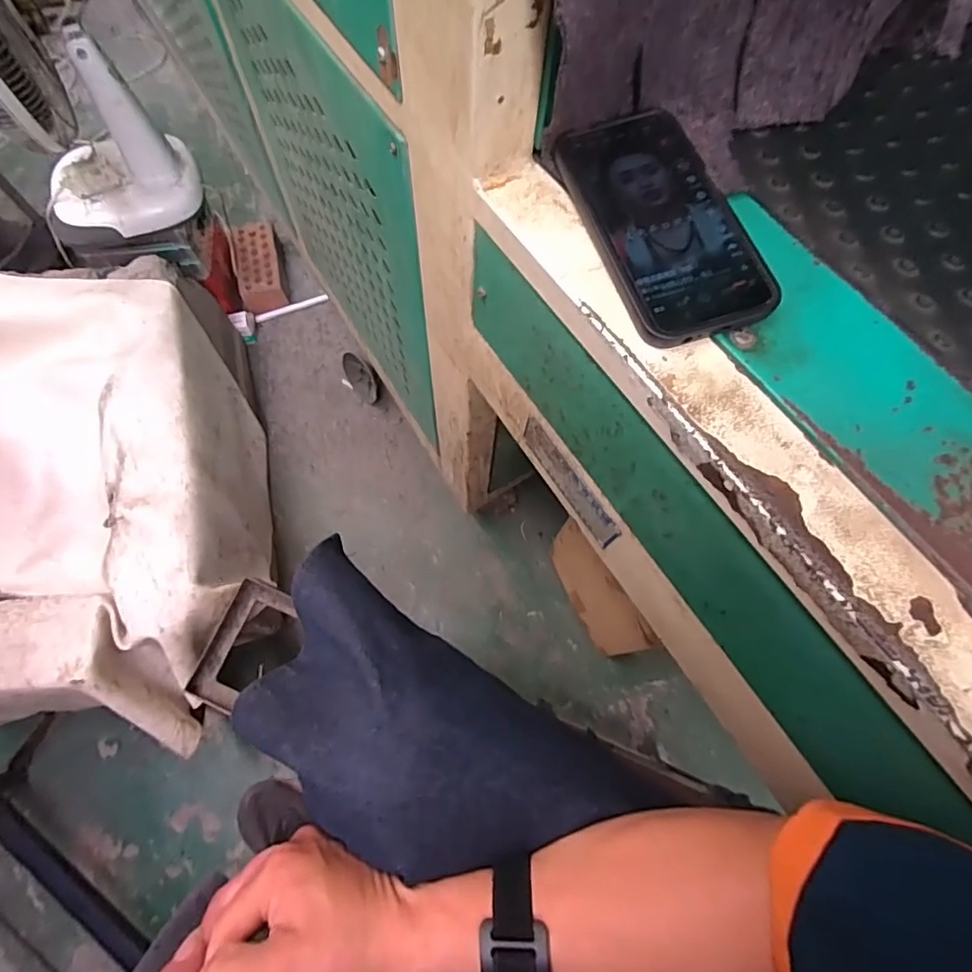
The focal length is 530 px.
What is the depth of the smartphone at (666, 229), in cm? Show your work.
Edges: (611, 120), (719, 332)
Physical size across the view: about 14.5 cm
Size in pixels = sqrt((719 - 611)^2 + (332 - 120)^2) = 238 px
Depth = focal length * physical size / size in pixels = 530 * 14.5 / 238 = 32.3 cm
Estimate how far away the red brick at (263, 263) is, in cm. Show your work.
Edges: (250, 223), (267, 313)
Physical size across the view: about 24.6 cm
Size in pixels = sqrt((267 - 250)^2 + (313 - 223)^2) = 92 px
Depth = focal length * physical size / size in pixels = 530 * 24.6 / 92 = 141.7 cm
